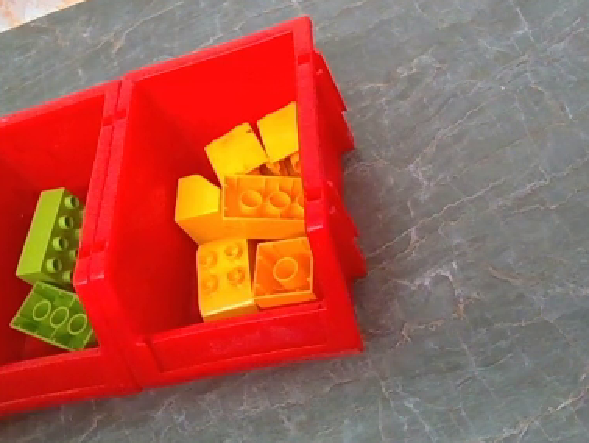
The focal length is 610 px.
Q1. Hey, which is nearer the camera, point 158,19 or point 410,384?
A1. It looks like point 410,384 is nearer.

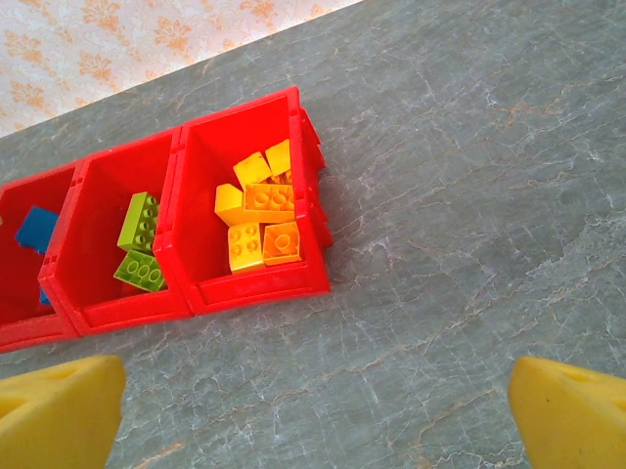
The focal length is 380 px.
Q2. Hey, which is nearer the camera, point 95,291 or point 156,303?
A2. It looks like point 156,303 is nearer.

